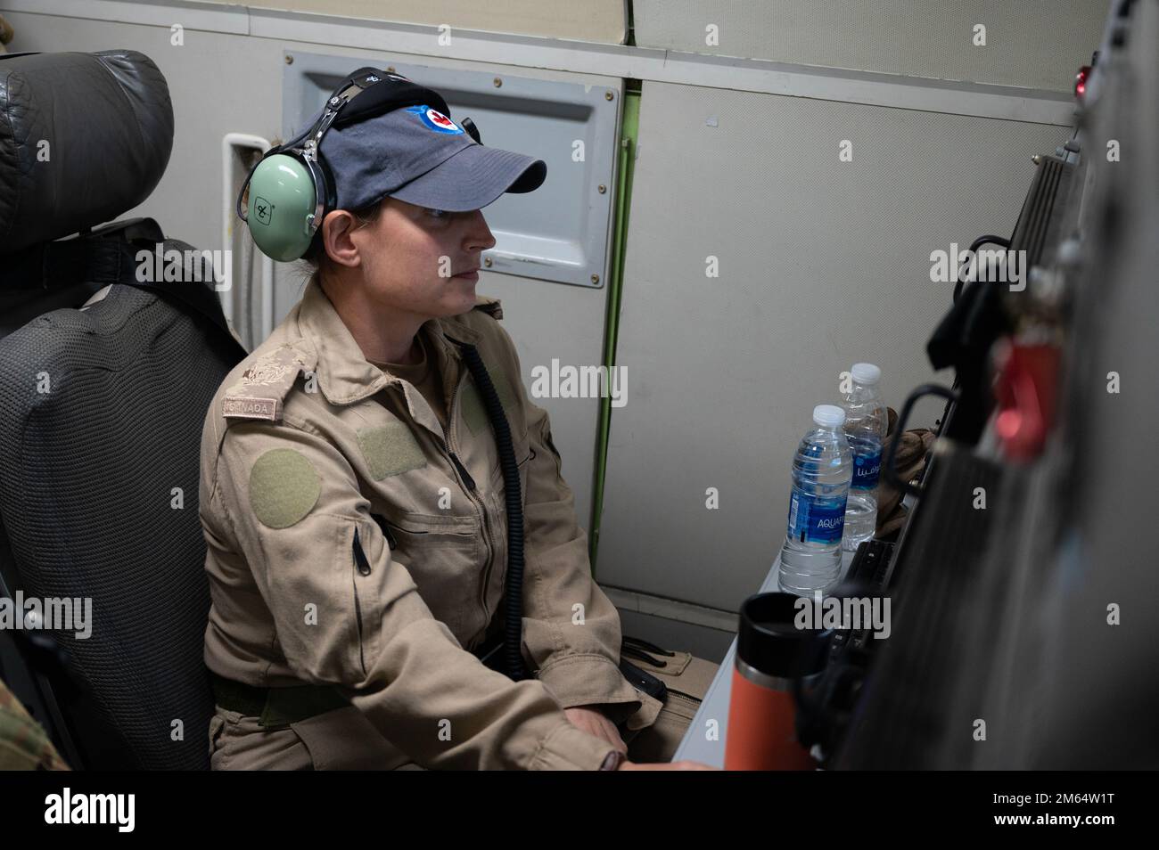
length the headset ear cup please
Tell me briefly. 0.3 ft or so.
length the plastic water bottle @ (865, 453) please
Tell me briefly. 0.7 ft or so.
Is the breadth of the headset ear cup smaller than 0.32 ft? yes
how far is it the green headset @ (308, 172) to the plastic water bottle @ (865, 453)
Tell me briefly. Best guess: 2.2 ft.
